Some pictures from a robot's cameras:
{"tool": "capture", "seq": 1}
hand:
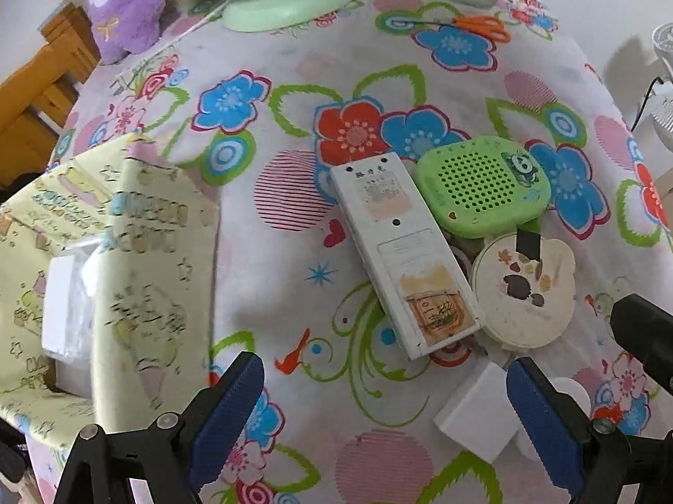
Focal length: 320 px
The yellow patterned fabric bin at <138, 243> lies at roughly 11.0 centimetres from the camera.
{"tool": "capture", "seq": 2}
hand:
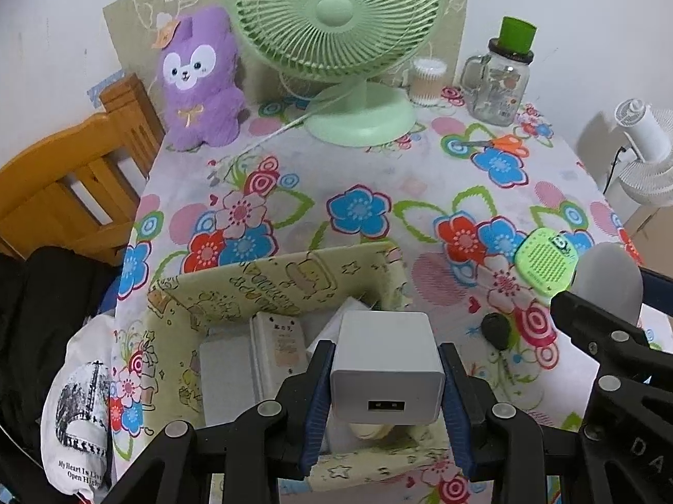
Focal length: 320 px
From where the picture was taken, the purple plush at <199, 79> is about 33.0 centimetres away.
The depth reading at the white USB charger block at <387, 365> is 10.1 centimetres.
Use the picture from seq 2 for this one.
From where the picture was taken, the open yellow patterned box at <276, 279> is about 22.8 centimetres away.
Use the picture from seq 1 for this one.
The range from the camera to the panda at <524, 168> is 19.8 centimetres.
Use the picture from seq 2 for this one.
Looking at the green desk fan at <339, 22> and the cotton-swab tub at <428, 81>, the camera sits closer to the green desk fan.
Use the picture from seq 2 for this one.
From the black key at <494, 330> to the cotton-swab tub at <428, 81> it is 39.6 centimetres.
